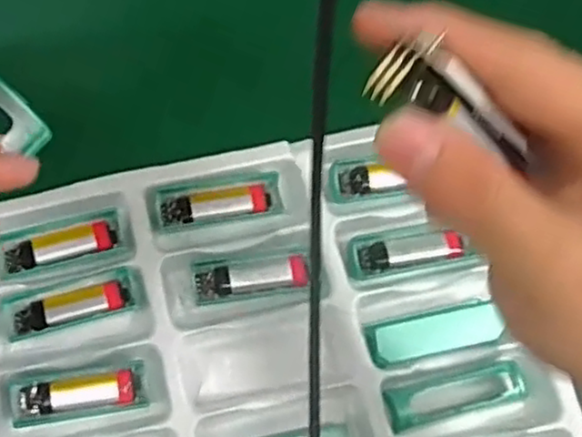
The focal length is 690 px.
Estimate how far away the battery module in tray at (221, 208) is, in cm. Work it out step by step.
Edges: (158, 212), (271, 197)
True size ≈ 7.4 cm
Size in the image = √((271 - 158)² + (212 - 197)²) = 114 px
Distance = focal length · true size / size in the image = 690 · 7.4 / 114 = 44.8 cm
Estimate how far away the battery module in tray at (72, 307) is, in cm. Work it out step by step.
Edges: (12, 322), (129, 291)
True size ≈ 7.4 cm
Size in the image = √((129 - 12)² + (322 - 291)²) = 121 px
Distance = focal length · true size / size in the image = 690 · 7.4 / 121 = 42.2 cm
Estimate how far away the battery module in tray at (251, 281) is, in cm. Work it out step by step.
Edges: (194, 286), (308, 268)
True size ≈ 7.3 cm
Size in the image = √((308 - 194)² + (286 - 268)²) = 115 px
Distance = focal length · true size / size in the image = 690 · 7.3 / 115 = 43.8 cm
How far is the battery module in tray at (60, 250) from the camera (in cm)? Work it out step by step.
Edges: (3, 260), (115, 231)
True size ≈ 7.3 cm
Size in the image = √((115 - 3)² + (260 - 231)²) = 116 px
Distance = focal length · true size / size in the image = 690 · 7.3 / 116 = 43.4 cm
